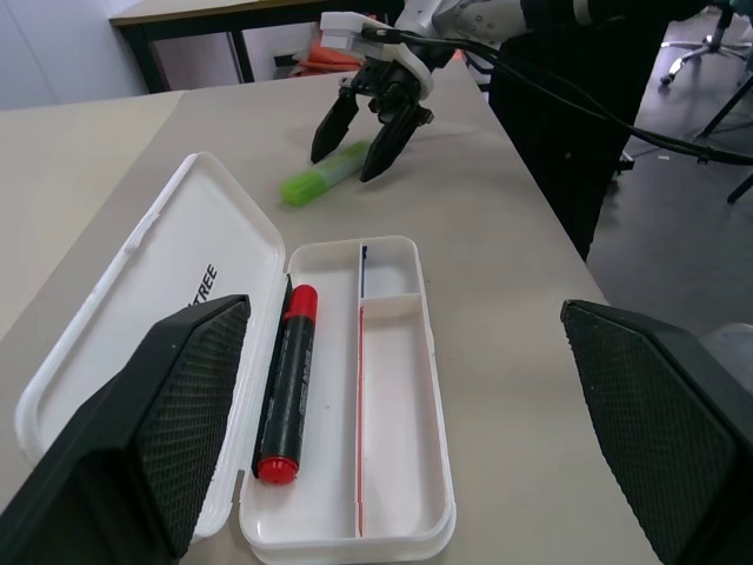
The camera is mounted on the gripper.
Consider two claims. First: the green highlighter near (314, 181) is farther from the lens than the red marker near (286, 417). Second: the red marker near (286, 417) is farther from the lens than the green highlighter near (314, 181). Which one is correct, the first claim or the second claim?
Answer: The first claim
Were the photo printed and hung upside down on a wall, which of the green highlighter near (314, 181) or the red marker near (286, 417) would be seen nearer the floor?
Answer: The green highlighter
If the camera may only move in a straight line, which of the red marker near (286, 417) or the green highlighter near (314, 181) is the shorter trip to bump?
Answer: The red marker
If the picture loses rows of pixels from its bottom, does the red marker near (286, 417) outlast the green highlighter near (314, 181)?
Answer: No
